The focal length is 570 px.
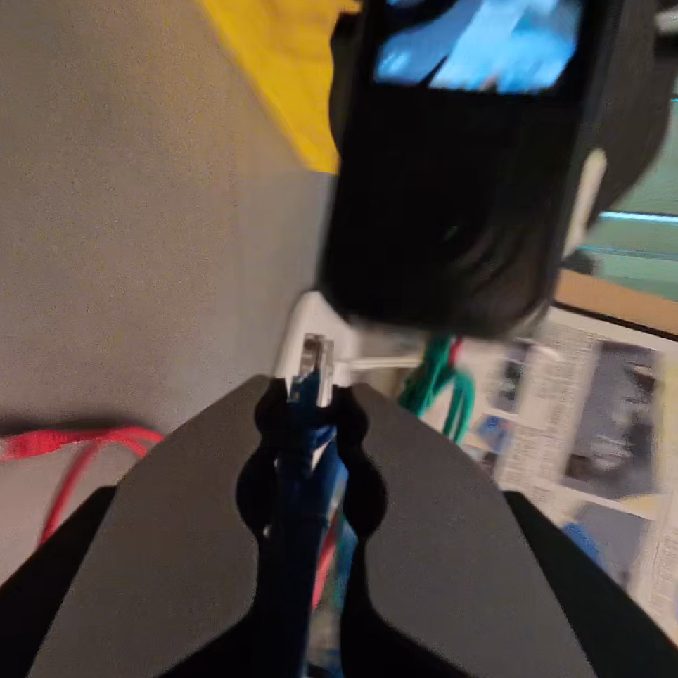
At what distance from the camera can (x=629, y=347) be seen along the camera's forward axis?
18.54 inches

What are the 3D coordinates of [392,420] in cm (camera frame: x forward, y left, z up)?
(11.3, -1.1, -1.7)

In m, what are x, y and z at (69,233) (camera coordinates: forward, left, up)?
(0.281, 0.130, 0.048)

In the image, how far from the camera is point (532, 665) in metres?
0.063

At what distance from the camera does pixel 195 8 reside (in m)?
0.338

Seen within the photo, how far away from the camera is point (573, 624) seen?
68mm

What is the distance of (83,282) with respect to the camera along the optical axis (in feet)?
0.957

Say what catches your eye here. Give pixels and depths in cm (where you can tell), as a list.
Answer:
- blue ethernet cord (306,494)
- green cord (438,391)
- printed poster (669,494): 45.0 cm

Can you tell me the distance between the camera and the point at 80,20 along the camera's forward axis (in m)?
0.272

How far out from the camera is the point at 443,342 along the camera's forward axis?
0.514 ft

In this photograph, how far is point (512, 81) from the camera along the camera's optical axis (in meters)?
0.096
